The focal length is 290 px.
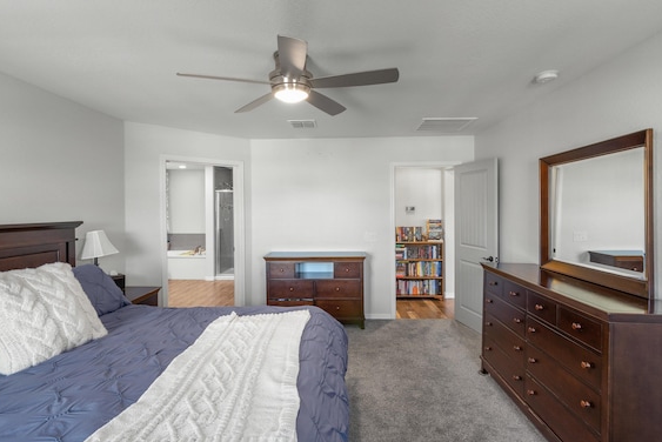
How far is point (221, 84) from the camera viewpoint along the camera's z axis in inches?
93.0

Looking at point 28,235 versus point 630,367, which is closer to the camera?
point 630,367

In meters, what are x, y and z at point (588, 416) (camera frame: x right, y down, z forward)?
(1.34, 1.02, 1.54)

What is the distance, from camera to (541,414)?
75.0 inches

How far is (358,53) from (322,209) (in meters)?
2.42

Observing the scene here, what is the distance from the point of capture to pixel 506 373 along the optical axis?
232cm

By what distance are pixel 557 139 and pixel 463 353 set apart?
219 centimetres

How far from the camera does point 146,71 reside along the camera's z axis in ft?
7.10

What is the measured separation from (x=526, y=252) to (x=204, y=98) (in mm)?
3418

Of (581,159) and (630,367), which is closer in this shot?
(630,367)

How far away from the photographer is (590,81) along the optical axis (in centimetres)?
219

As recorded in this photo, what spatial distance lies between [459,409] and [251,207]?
3272 mm

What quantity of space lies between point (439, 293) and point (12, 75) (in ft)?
18.3

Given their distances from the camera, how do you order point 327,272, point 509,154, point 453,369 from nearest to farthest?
point 453,369 → point 509,154 → point 327,272

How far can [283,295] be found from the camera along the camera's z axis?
366cm

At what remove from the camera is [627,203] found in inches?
73.6

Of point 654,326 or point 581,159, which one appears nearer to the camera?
point 654,326

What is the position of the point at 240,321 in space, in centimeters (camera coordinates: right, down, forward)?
(-61, 68, 196)

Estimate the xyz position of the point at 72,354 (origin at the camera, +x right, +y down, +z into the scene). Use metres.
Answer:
(-1.37, 0.71, 1.54)

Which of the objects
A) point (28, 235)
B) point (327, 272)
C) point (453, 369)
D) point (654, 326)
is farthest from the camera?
point (327, 272)

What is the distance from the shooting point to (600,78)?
2121mm

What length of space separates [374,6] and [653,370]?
7.27 ft

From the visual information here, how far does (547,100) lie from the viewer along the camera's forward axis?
2644mm
